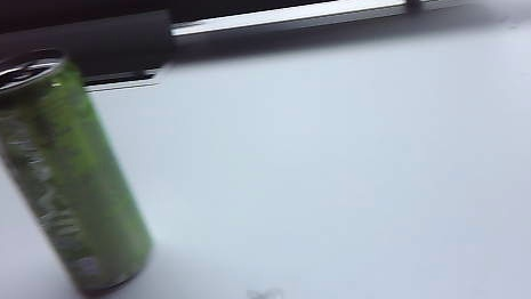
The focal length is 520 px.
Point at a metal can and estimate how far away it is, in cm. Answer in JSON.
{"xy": [30, 102], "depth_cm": 27.0}
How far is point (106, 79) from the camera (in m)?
0.645
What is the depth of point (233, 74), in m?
0.586
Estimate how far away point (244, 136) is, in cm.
46.0
